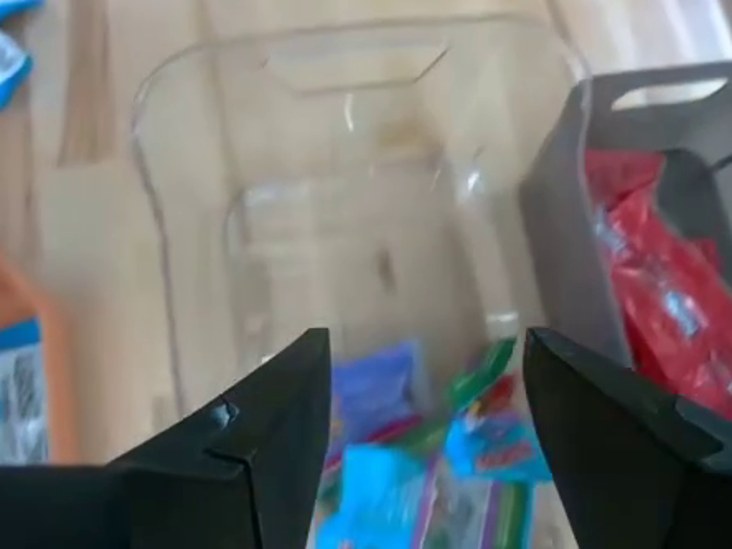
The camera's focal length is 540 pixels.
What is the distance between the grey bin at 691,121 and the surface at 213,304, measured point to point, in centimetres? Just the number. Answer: 27.3
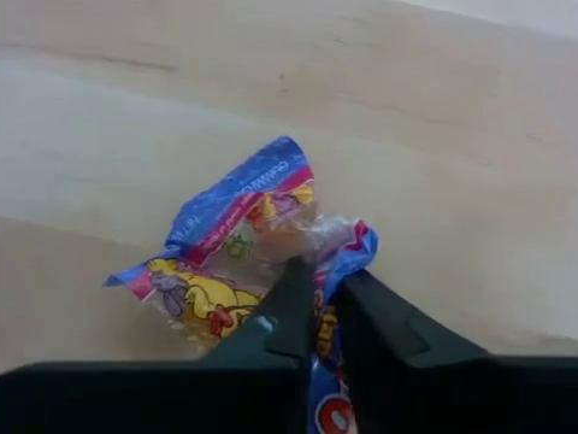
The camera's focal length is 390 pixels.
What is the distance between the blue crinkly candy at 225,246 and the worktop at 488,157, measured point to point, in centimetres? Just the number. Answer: 7.9
